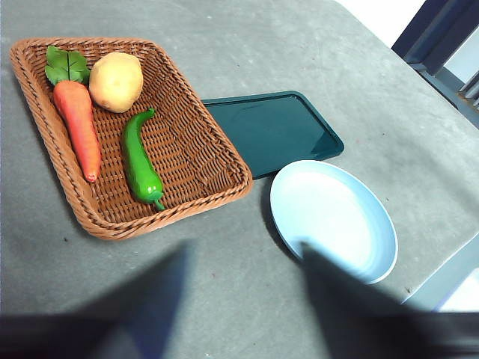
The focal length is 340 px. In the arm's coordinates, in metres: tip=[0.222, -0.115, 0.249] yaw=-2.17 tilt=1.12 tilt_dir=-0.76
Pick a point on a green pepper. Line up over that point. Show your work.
Green pepper: pixel (138, 160)
Spot straight below the gripper: below the image
Error right in the image ≈ -0.066 m
Error up in the image ≈ 0.208 m
Image right, in the arm's axes = (cos(yaw), sin(yaw)) = (cos(-2.17), sin(-2.17)) = (-0.564, -0.826)
Image up, in the arm's axes = (-sin(yaw), cos(yaw)) = (0.826, -0.564)
Move = error right * image right + error up * image up = -0.066 * (-0.564, -0.826) + 0.208 * (0.826, -0.564) = (0.209, -0.063) m
New position = tip + move = (0.222, -0.115) + (0.209, -0.063) = (0.431, -0.178) m
Length of the move = sqrt(0.209^2 + (-0.063)^2) = 0.218 m
Already lined up (within 0.02 m)? 0.218 >= 0.02, so no
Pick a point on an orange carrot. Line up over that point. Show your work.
Orange carrot: pixel (77, 126)
Spot straight below the gripper: below the image
Error right in the image ≈ -0.140 m
Error up in the image ≈ 0.236 m
Image right, in the arm's axes = (cos(yaw), sin(yaw)) = (cos(-2.17), sin(-2.17)) = (-0.564, -0.826)
Image up, in the arm's axes = (-sin(yaw), cos(yaw)) = (0.826, -0.564)
Move = error right * image right + error up * image up = -0.140 * (-0.564, -0.826) + 0.236 * (0.826, -0.564) = (0.274, -0.017) m
New position = tip + move = (0.222, -0.115) + (0.274, -0.017) = (0.496, -0.132) m
Length of the move = sqrt(0.274^2 + (-0.017)^2) = 0.275 m
Already lined up (within 0.02 m)? 0.275 >= 0.02, so no
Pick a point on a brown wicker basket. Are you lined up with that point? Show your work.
Brown wicker basket: pixel (217, 146)
Spot straight below the gripper: below the image
Error right in the image ≈ 0.021 m
Error up in the image ≈ 0.252 m
Image right, in the arm's axes = (cos(yaw), sin(yaw)) = (cos(-2.17), sin(-2.17)) = (-0.564, -0.826)
Image up, in the arm's axes = (-sin(yaw), cos(yaw)) = (0.826, -0.564)
Move = error right * image right + error up * image up = 0.021 * (-0.564, -0.826) + 0.252 * (0.826, -0.564) = (0.196, -0.159) m
New position = tip + move = (0.222, -0.115) + (0.196, -0.159) = (0.418, -0.274) m
Length of the move = sqrt(0.196^2 + (-0.159)^2) = 0.252 m
Lined up (within 0.02 m)? 0.252 >= 0.02, so no
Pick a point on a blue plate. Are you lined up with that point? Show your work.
Blue plate: pixel (332, 217)
Spot straight below the gripper: below the image
Error right in the image ≈ 0.215 m
Error up in the image ≈ 0.228 m
Image right, in the arm's axes = (cos(yaw), sin(yaw)) = (cos(-2.17), sin(-2.17)) = (-0.564, -0.826)
Image up, in the arm's axes = (-sin(yaw), cos(yaw)) = (0.826, -0.564)
Move = error right * image right + error up * image up = 0.215 * (-0.564, -0.826) + 0.228 * (0.826, -0.564) = (0.067, -0.306) m
New position = tip + move = (0.222, -0.115) + (0.067, -0.306) = (0.289, -0.421) m
Length of the move = sqrt(0.067^2 + (-0.306)^2) = 0.313 m
Lined up (within 0.02 m)? 0.313 >= 0.02, so no
